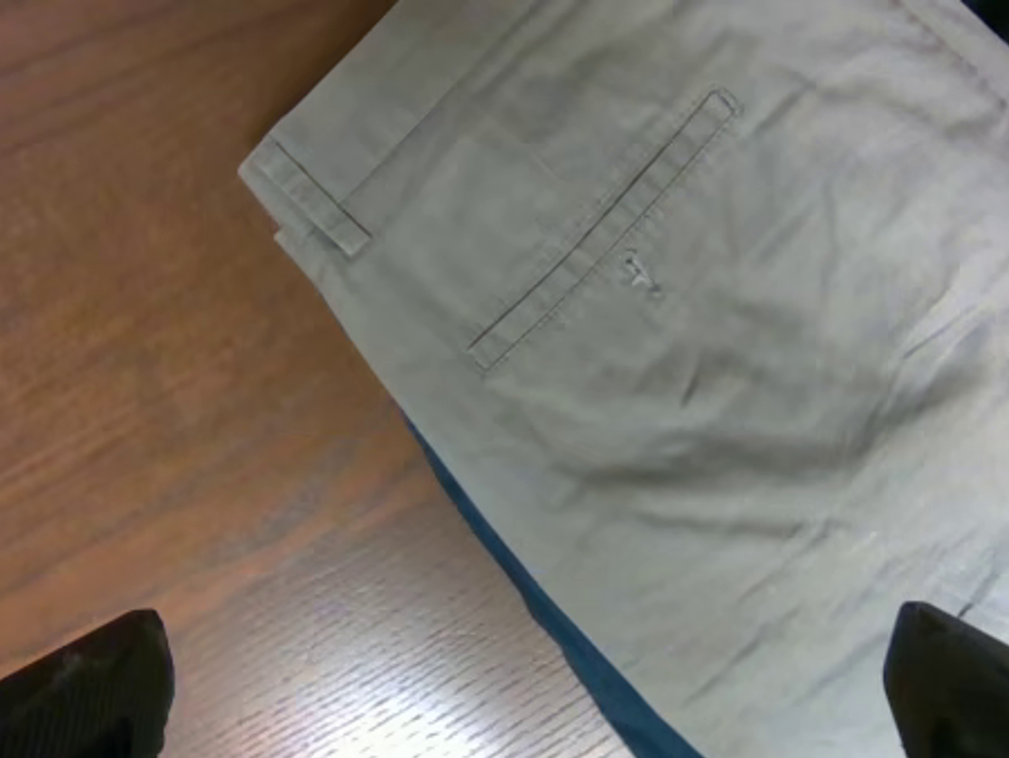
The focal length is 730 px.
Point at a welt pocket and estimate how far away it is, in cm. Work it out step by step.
Location: (631, 202)
Edge pixels: (477, 363), (731, 97)
Apparent span = sqrt((731 - 477)^2 + (363 - 97)^2) = 368 px
True span ≈ 13.7 cm
Depth = focal length * true span / apparent span = 730 * 13.7 / 368 = 27.2 cm
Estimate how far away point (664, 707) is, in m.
0.296
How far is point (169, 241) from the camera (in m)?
0.281
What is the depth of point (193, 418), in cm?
28.6
